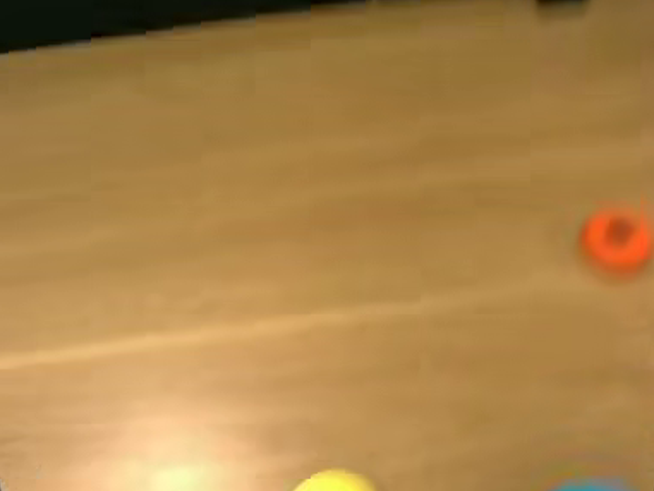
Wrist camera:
(1) What distance separates point (359,40) from the camera? Reply in plain English.
Solution: Depth: 59.4 centimeters.
(2) What distance separates point (187,198) from the camera? Reply in plain English.
Solution: Depth: 47.5 centimeters.
(3) What distance separates point (587,457) from the camera? Reply in plain English.
Solution: Depth: 32.9 centimeters.
(4) What distance separates point (466,254) from the camera? Reply in plain English.
Solution: Depth: 42.3 centimeters.
(5) What distance separates point (459,263) from the camera? Reply in plain English.
Solution: Depth: 41.8 centimeters.
